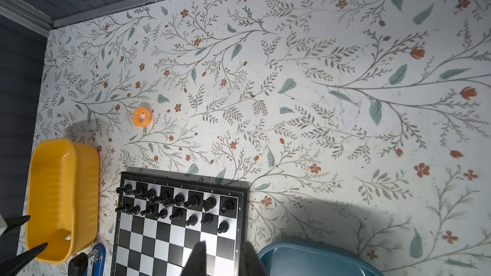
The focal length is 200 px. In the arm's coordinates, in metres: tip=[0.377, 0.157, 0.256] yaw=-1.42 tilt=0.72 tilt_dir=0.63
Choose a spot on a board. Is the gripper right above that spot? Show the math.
Board: at (155, 242)
Spot straight below the gripper: (277, 197)
Offset right in the image ≈ -0.230 m
Offset up in the image ≈ -0.084 m
Image right, in the arm's axes = (cos(yaw), sin(yaw)) = (cos(-1.42), sin(-1.42)) = (0.150, -0.989)
Image up, in the arm's axes = (-sin(yaw), cos(yaw)) = (0.989, 0.150)
Move = offset right * image right + offset up * image up = -0.230 * (0.150, -0.989) + (-0.084) * (0.989, 0.150) = (-0.118, 0.215) m
New position = tip + move = (0.377, 0.157) + (-0.118, 0.215) = (0.259, 0.372) m
Distance to move = sqrt((-0.118)^2 + 0.215^2) = 0.245 m
Lined up (within 0.02 m)? 0.245 >= 0.02, so no
